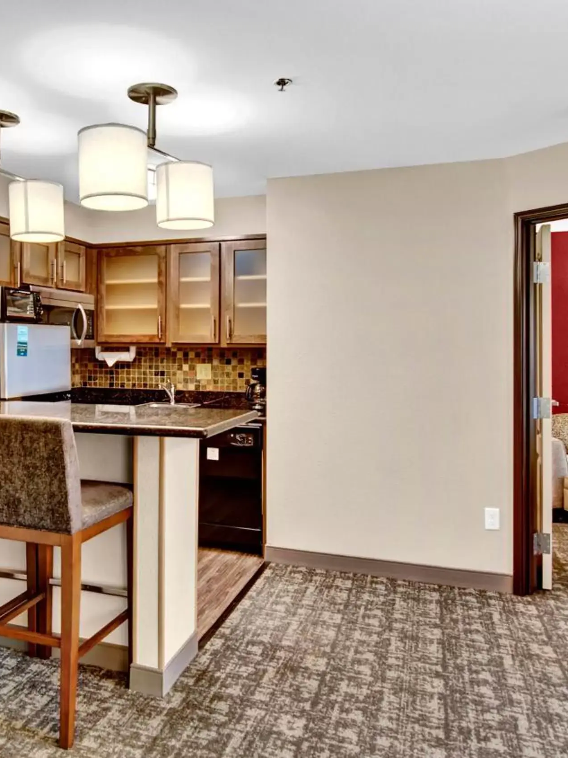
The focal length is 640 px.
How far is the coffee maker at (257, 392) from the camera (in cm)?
434.4
